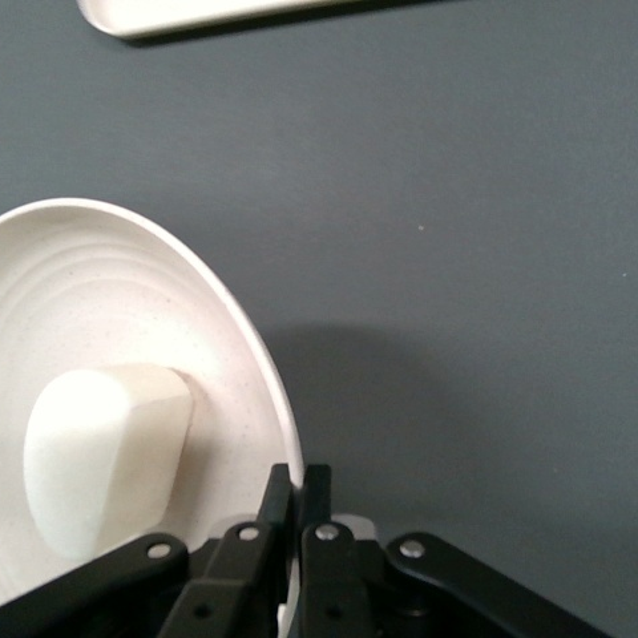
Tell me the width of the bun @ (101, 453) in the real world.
Looks like 2.0 in.
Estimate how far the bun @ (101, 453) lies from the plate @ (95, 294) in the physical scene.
Close to 2.5 in.
